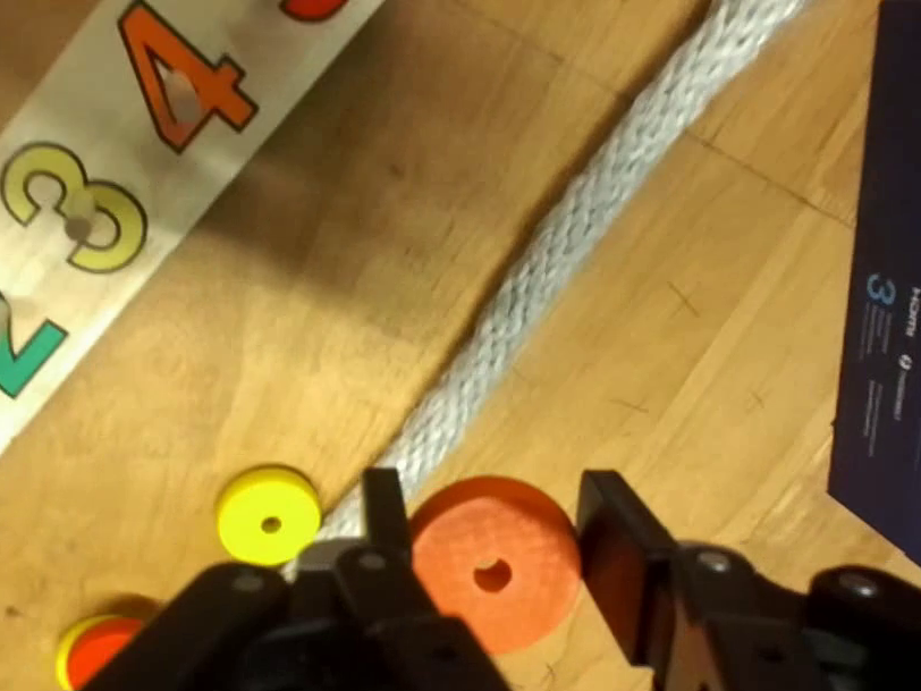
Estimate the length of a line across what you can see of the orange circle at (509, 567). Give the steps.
True size ≈ 3.6 cm
Opposite edges: (436, 493), (562, 620)
Size in the image = sqrt((562 - 436)^2 + (620 - 493)^2) = 179 px
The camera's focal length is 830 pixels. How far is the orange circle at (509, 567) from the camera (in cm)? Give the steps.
Distance = focal length * true size / size in the image = 830 * 3.6 / 179 = 16.7 cm
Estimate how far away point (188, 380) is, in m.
0.274
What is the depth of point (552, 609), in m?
0.169
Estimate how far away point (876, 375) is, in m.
0.305
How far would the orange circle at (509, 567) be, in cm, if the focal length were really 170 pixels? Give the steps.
Distance = focal length * true size / size in the image = 170 * 3.6 / 179 = 3.4 cm
